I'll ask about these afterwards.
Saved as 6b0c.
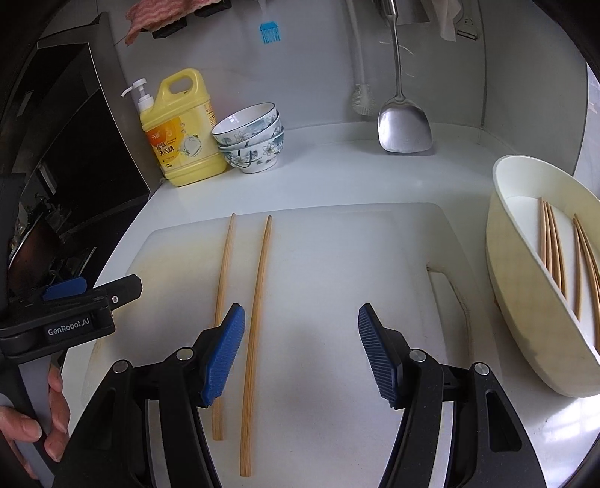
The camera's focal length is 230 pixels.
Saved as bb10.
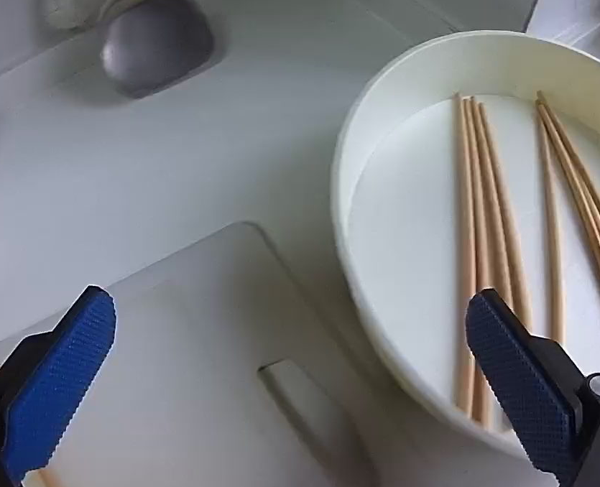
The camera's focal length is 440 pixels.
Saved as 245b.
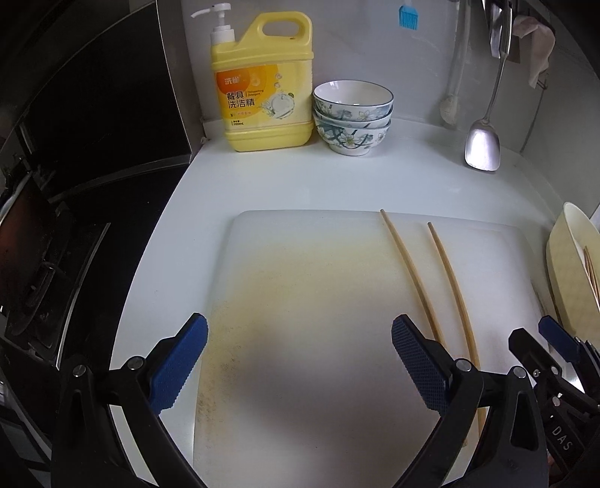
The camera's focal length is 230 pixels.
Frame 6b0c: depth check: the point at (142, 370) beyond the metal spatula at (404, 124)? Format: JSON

{"answer": false}

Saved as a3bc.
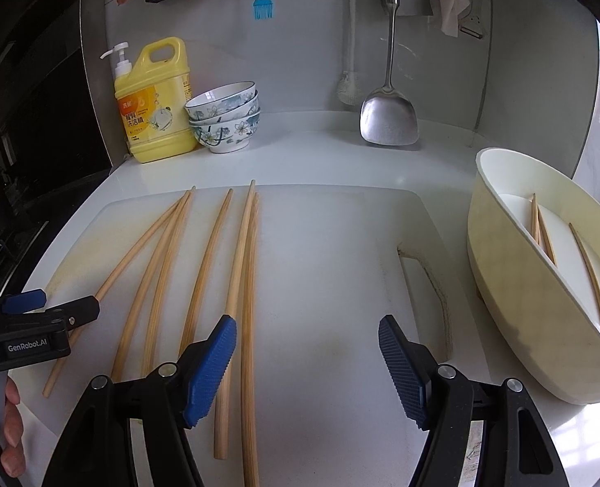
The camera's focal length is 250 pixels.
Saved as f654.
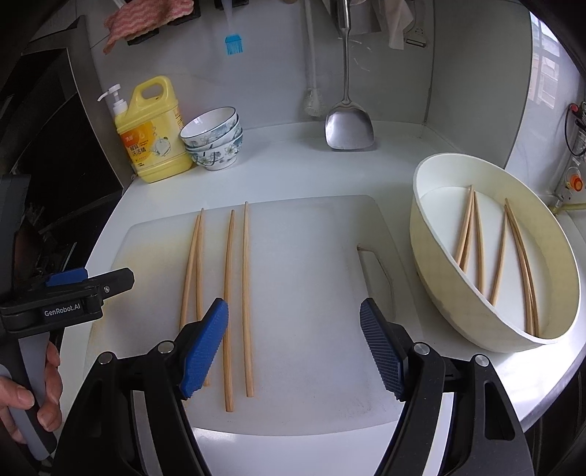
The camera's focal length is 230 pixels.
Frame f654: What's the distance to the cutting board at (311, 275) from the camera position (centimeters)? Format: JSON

{"answer_cm": 23}

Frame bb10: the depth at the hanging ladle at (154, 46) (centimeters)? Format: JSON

{"answer_cm": 31}

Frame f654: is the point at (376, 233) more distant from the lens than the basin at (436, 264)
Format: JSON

{"answer": true}

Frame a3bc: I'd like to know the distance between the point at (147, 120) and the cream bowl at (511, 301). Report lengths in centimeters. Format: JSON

{"answer_cm": 51}

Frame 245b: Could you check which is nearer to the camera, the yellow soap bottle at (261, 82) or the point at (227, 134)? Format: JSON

{"answer": "yellow soap bottle at (261, 82)"}

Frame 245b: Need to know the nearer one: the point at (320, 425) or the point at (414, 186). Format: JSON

{"answer": "point at (320, 425)"}

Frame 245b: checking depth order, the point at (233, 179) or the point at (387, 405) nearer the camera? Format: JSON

{"answer": "point at (387, 405)"}

